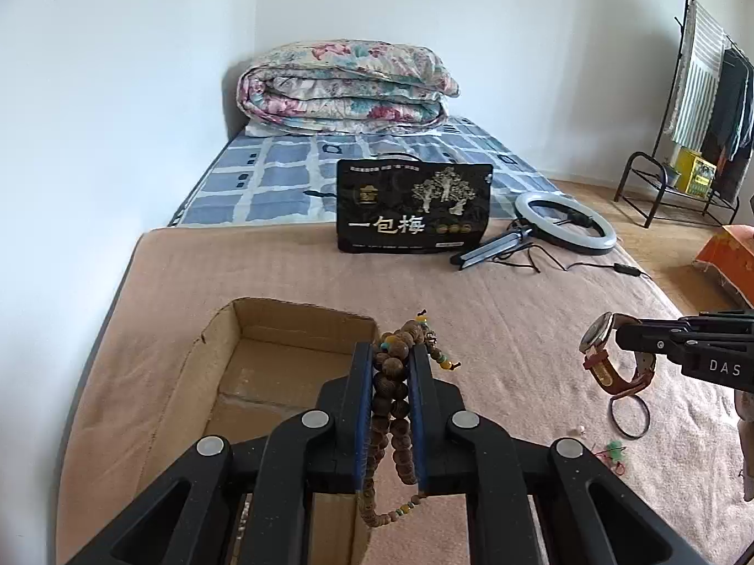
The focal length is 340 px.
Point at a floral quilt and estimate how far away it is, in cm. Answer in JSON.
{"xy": [342, 85], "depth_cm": 99.3}
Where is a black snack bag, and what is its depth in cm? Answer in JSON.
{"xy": [394, 204], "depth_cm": 49.9}
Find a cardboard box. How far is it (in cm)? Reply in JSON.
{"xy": [259, 363], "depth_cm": 34.4}
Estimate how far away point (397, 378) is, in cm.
10.9
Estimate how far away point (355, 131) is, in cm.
109.8
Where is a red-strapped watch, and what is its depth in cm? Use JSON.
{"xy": [593, 343], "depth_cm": 17.7}
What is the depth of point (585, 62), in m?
1.449
